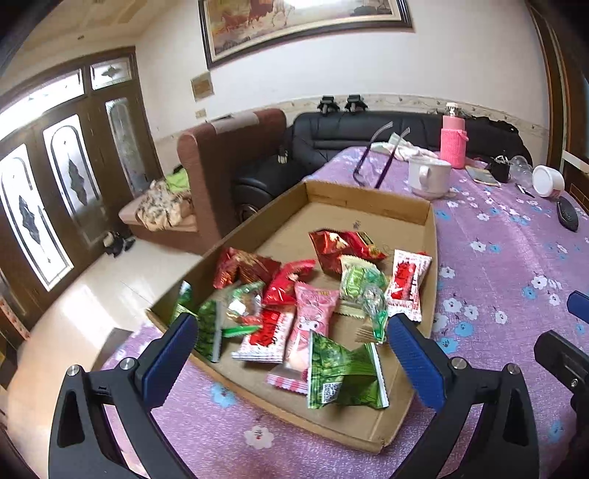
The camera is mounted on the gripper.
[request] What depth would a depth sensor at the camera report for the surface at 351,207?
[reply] 35 centimetres
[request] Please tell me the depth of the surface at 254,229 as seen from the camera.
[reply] 28 centimetres
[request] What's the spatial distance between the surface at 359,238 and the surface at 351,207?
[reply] 11 centimetres
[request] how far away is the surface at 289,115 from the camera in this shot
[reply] 175 centimetres
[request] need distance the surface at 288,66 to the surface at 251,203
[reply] 127 centimetres
